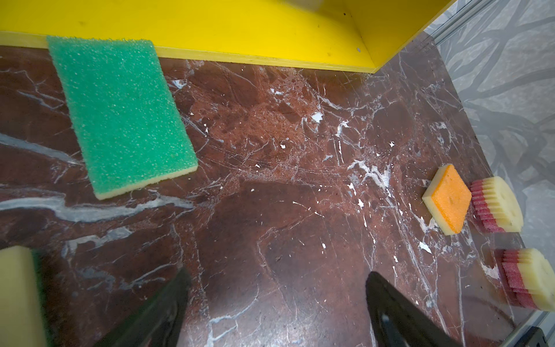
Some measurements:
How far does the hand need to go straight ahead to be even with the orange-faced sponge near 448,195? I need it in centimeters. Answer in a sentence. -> The fingertips would draw even with the orange-faced sponge near 448,195 after a forward move of 21.2 cm.
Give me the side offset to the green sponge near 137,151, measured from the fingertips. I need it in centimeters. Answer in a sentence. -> The lateral move that lines the hand up with the green sponge near 137,151 is 10.2 cm left.
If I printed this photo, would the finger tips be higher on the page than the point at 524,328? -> Yes.
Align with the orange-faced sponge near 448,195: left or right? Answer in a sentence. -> To grasp the orange-faced sponge near 448,195, the jaws have to slide right.
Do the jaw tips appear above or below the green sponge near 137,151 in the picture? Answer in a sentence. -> The jaw tips appear below the green sponge near 137,151 in the picture.
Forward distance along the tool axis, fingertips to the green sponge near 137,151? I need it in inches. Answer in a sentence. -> The forward distance from the fingertips along the approach axis to the green sponge near 137,151 is 3.0 in.
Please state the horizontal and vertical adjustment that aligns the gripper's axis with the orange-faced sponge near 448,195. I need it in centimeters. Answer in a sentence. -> In the gripper's own frame, pointing the fingers straight at the orange-faced sponge near 448,195 calls for a shift of 29.4 cm right and 9.2 cm down.
